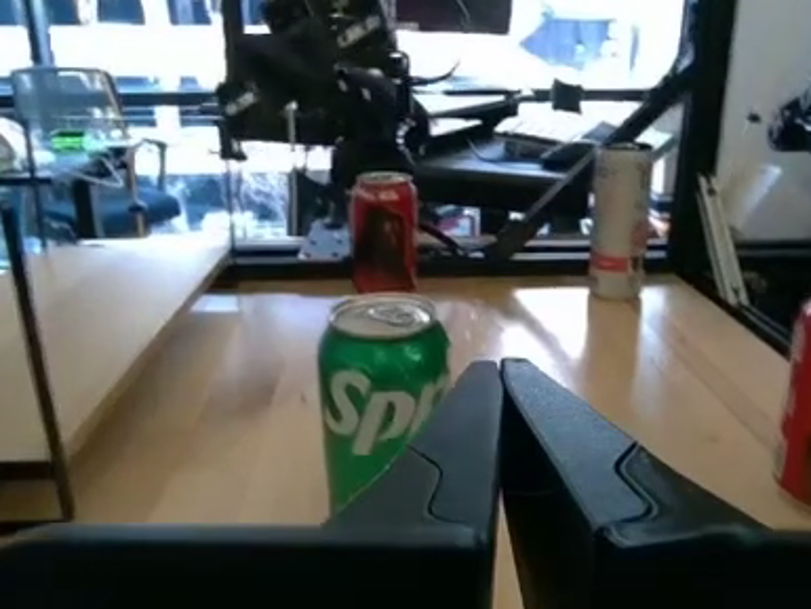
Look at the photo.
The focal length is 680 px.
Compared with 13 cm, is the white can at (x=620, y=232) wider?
no
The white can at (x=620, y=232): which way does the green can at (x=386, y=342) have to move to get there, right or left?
right
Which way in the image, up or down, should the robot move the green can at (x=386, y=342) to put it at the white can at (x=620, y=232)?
up
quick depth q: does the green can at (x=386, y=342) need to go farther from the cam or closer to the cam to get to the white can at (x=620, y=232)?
farther
